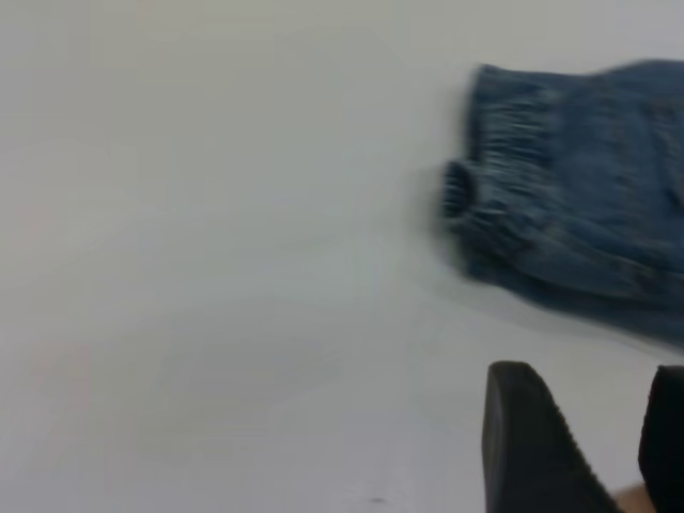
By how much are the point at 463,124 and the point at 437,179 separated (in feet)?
0.203

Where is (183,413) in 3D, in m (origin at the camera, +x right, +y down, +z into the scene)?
(-0.104, 0.093, 0.412)

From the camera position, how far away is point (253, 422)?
0.412 meters

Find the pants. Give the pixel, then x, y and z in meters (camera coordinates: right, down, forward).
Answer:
(588, 214), at (0.163, -0.034, 0.448)

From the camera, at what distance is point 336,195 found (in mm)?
496

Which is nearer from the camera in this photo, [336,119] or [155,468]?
[155,468]

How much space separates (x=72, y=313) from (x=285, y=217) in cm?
15.9

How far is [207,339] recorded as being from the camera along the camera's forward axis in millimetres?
436

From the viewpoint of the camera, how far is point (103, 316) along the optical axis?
1.440 feet

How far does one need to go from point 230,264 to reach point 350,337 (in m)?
0.100

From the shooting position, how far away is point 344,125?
528 millimetres

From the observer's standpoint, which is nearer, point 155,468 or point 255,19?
point 155,468

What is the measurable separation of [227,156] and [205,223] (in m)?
0.062

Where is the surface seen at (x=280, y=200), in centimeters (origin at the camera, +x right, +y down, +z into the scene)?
(-5.1, -4.8, 49.0)

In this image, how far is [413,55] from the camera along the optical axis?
57.0 cm

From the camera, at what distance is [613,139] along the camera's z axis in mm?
491

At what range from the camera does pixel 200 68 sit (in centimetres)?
54.6
